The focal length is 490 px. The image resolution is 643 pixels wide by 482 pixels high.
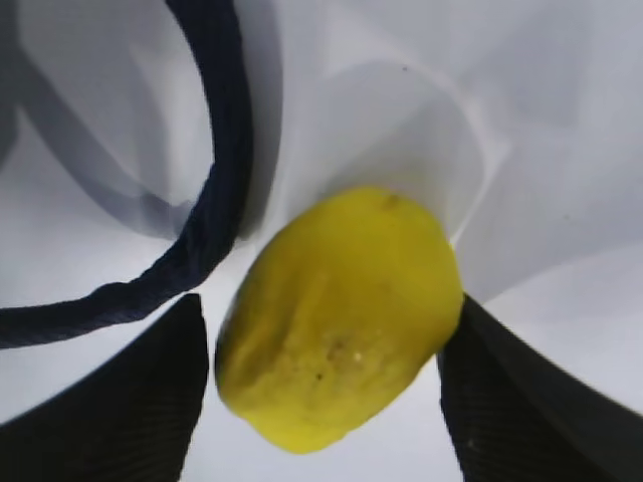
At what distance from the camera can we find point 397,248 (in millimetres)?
104

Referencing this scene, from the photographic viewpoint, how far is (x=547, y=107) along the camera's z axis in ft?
0.332

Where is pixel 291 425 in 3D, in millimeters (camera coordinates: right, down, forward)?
(-7, 45, 111)

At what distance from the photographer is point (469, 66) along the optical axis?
0.339 ft

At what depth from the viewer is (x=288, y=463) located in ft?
0.586

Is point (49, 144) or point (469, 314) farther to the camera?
point (49, 144)

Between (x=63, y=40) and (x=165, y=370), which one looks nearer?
(x=165, y=370)

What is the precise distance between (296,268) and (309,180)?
0.029 metres

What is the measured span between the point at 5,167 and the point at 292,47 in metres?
0.112

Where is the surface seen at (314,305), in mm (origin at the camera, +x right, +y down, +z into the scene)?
(-2, 17, 103)

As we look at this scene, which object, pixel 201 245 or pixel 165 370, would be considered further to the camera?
pixel 201 245

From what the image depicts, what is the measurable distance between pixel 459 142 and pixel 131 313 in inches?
3.97

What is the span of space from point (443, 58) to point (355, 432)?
0.117 meters

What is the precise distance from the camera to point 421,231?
10.8 centimetres

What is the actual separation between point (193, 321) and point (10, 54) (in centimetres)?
10.0

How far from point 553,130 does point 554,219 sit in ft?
0.066

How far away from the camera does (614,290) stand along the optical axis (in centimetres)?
11.2

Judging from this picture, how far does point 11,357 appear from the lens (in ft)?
0.689

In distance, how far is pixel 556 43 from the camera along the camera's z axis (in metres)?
0.096

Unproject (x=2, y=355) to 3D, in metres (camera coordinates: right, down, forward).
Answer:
(-0.137, 0.057, 0.212)

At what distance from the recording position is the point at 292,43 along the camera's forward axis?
0.113m
